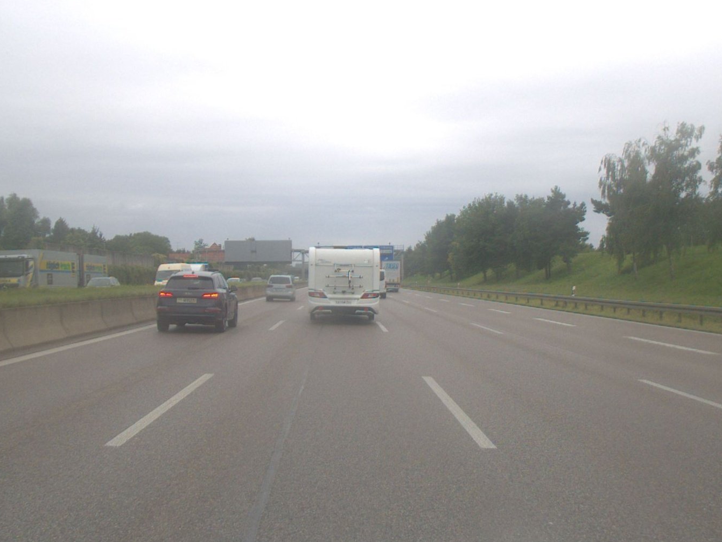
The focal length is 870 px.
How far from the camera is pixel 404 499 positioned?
616 centimetres

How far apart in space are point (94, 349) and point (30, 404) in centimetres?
808

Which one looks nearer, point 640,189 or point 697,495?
point 697,495

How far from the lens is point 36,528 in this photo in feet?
17.3

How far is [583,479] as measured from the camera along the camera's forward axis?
6.88 meters

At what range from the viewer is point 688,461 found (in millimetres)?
7498

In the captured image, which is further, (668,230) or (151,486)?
(668,230)

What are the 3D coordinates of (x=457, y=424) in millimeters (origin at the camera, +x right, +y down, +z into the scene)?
(1041, 1579, 9386)

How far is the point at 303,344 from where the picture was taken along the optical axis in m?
20.6

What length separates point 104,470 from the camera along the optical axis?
6.98 metres

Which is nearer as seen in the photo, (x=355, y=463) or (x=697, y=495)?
(x=697, y=495)

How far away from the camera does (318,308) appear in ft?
92.2

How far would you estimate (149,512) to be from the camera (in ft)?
18.9

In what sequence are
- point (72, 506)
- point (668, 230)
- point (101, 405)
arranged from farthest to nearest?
point (668, 230), point (101, 405), point (72, 506)

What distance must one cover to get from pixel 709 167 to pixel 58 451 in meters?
54.3

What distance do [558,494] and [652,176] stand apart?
2530 inches

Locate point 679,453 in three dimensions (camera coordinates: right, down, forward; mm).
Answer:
(2940, 1603, 8017)

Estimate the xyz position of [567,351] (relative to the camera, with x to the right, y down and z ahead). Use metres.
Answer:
(4.64, 1.72, 19.53)

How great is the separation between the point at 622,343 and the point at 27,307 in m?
14.5

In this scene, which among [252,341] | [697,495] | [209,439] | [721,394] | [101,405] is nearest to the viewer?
[697,495]

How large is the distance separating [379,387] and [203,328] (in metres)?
10.8

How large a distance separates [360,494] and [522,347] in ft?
48.7

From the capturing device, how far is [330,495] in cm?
621
